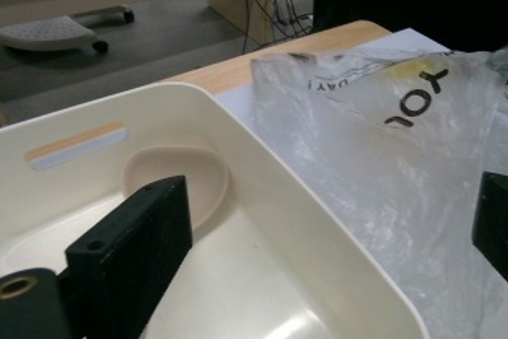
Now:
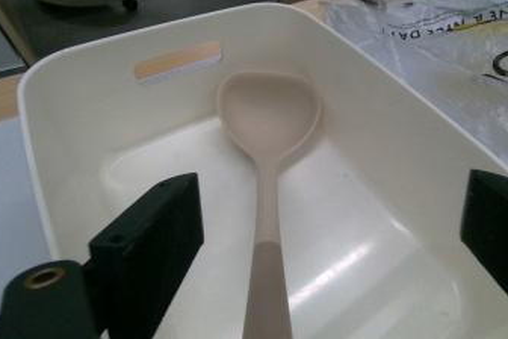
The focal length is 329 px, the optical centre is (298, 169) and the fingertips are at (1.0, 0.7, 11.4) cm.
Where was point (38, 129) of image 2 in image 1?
out of view
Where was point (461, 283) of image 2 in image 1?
out of view
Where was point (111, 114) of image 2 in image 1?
[5, 201]
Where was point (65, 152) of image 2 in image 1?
out of view
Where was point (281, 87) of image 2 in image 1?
[189, 160]
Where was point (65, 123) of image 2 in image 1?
out of view
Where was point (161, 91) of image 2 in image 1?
[61, 174]
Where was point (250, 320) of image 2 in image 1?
out of view
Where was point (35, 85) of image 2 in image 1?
out of view
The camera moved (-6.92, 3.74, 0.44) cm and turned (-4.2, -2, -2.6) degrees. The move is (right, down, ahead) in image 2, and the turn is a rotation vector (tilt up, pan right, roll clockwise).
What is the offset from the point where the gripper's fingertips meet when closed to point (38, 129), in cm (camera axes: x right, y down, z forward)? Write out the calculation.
In image 1: out of view, so can't triangulate
Estimated depth ≈ 17.4 cm
Right of the camera ≈ -13.9 cm
Down from the camera ≈ -2.2 cm
Offset = (right, down, depth) - fingertips = (-13.9, -2.2, 17.4) - (1.0, 0.7, 11.4) = (-14.9, -2.9, 6.0) cm
Between the fingers? no
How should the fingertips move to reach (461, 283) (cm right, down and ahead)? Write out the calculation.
In image 1: out of view, so can't triangulate
Estimated depth ≈ 22.3 cm
Right of the camera ≈ 11.2 cm
Down from the camera ≈ 7.8 cm
Offset = (right, down, depth) - fingertips = (11.2, 7.8, 22.3) - (1.0, 0.7, 11.4) = (10.2, 7.1, 10.9) cm
Between the fingers? no
